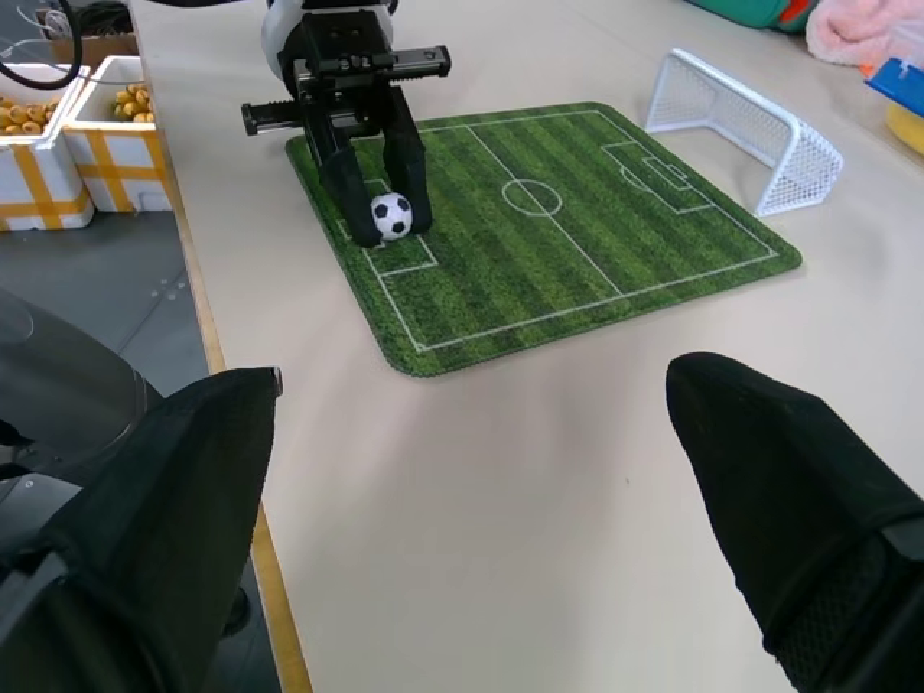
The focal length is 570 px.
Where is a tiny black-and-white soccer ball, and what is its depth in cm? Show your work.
Pixel: (393, 212)
Edge pixels: (387, 195), (400, 237)
Apparent size = √((400 - 387)² + (237 - 195)²) = 44 px
True size ≈ 2.0 cm
Depth = focal length × true size / apparent size = 570 × 2.0 / 44 = 25.9 cm
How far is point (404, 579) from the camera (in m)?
0.170
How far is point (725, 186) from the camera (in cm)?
35.0
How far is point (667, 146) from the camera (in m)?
0.380
